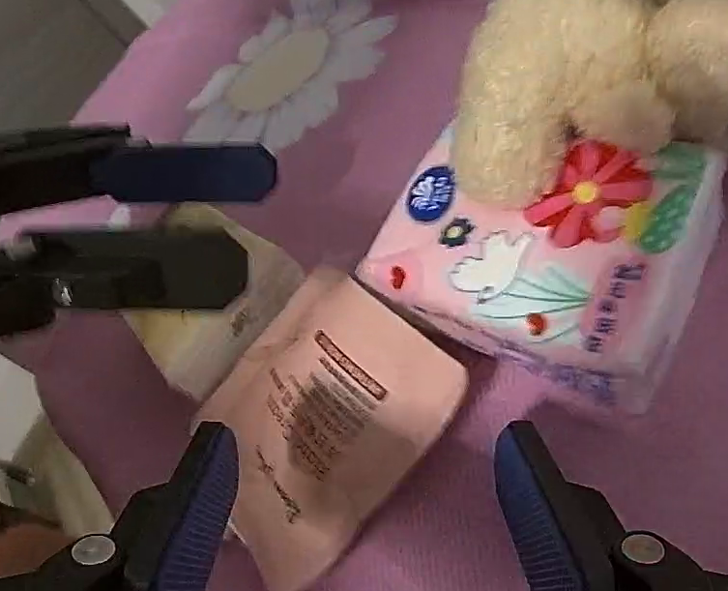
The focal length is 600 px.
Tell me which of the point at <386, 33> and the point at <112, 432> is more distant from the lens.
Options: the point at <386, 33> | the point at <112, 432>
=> the point at <386, 33>
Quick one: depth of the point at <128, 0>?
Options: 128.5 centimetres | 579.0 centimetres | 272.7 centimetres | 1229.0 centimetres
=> 128.5 centimetres
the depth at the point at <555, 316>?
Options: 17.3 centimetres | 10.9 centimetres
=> 10.9 centimetres
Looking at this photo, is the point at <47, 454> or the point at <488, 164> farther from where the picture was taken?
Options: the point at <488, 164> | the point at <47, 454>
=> the point at <47, 454>
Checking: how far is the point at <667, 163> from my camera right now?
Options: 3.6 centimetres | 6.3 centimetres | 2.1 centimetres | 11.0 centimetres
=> 11.0 centimetres
